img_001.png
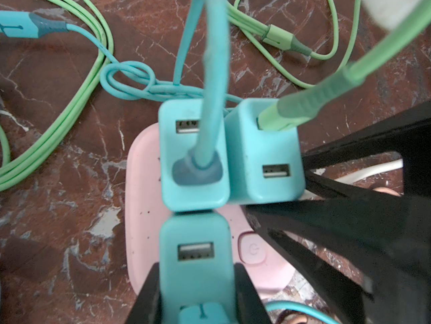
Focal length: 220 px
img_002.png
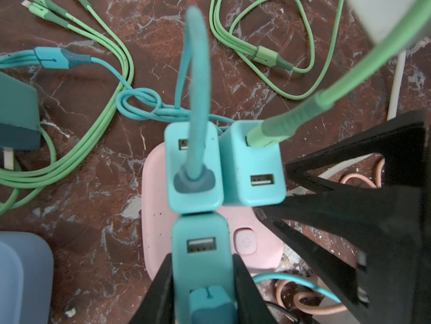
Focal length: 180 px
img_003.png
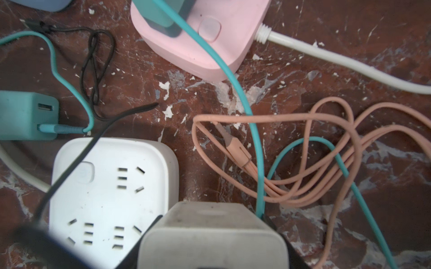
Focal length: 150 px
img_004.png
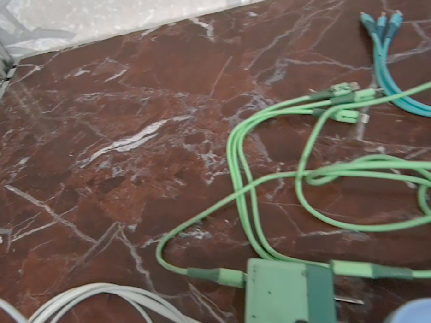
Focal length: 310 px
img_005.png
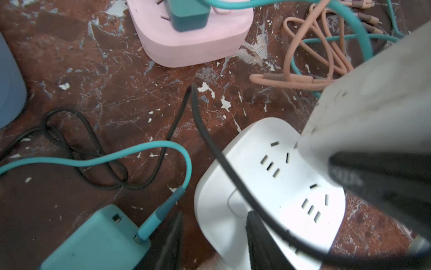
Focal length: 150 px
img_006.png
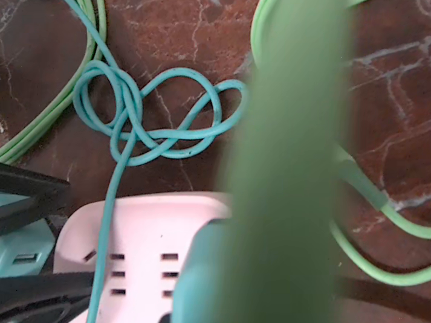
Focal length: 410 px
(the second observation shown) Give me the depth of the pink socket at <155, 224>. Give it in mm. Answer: Approximately 116 millimeters
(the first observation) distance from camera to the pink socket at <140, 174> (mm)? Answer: Approximately 123 millimeters
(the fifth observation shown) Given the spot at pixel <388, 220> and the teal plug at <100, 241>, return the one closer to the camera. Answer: The teal plug at <100, 241>
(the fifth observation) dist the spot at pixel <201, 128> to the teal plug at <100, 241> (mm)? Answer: Approximately 92 millimeters
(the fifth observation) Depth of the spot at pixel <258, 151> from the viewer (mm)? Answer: Approximately 108 millimeters
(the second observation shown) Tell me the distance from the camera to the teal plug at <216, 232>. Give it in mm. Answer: Approximately 78 millimeters
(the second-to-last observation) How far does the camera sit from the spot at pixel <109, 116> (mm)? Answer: Approximately 118 millimeters
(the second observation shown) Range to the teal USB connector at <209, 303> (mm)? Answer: Approximately 65 millimeters
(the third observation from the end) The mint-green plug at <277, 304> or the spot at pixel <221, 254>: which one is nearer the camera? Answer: The mint-green plug at <277, 304>
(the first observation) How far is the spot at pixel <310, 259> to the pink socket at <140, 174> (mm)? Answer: Approximately 94 millimeters
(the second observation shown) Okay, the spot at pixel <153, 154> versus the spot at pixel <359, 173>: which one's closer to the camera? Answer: The spot at pixel <153, 154>
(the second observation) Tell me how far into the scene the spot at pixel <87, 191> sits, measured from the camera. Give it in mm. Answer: Approximately 141 millimeters
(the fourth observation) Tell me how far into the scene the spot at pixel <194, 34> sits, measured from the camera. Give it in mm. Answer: Approximately 395 millimeters
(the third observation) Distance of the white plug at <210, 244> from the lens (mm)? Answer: Approximately 56 millimeters
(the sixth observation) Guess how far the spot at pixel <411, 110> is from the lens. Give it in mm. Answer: Approximately 155 millimeters
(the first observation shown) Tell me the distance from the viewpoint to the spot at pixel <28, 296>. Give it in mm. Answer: Approximately 130 millimeters
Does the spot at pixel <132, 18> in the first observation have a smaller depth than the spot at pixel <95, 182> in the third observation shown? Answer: Nope
